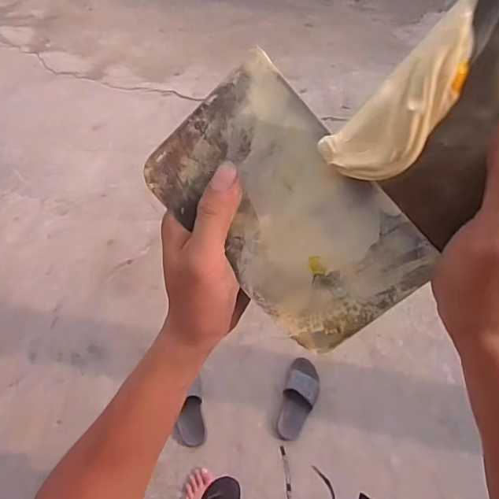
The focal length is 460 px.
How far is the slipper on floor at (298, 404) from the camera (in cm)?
144.8
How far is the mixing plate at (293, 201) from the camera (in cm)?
28.5
